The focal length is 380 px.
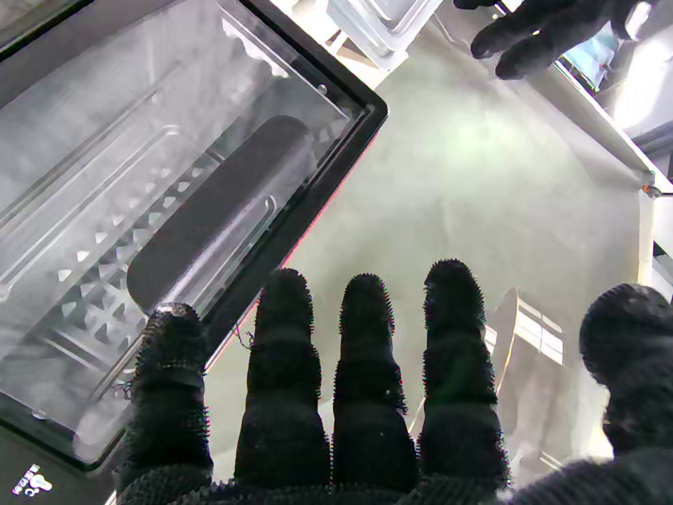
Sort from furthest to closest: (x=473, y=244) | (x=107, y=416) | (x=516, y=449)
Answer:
(x=473, y=244) → (x=516, y=449) → (x=107, y=416)

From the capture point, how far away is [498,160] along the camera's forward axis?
0.969 metres

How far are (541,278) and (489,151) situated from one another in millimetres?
344

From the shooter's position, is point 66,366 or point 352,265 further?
point 352,265

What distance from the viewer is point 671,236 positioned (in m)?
2.429

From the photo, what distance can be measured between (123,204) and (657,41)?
394.1cm

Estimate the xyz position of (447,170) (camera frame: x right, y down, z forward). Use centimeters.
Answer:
(26.3, -19.4, 88.9)

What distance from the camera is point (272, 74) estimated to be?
0.275 metres

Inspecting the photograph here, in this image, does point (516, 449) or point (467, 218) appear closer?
point (516, 449)

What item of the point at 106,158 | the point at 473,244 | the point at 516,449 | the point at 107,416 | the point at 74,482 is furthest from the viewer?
the point at 473,244

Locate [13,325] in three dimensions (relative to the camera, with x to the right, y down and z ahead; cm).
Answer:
(-25.9, 5.9, 32.1)

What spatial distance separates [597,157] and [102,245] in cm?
138.7

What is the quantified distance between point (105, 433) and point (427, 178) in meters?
0.789

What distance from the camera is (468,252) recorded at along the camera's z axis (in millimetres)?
835

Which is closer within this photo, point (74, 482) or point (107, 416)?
point (74, 482)

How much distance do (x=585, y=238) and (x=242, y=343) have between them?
935 mm

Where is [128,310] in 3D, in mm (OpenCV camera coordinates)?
(-189, 53, 361)

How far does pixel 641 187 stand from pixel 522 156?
0.607 meters

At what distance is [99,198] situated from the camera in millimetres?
358

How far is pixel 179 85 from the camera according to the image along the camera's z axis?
0.343 meters

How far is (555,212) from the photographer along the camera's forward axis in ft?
3.257

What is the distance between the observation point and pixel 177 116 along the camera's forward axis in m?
0.390

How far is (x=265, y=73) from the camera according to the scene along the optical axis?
0.277 meters
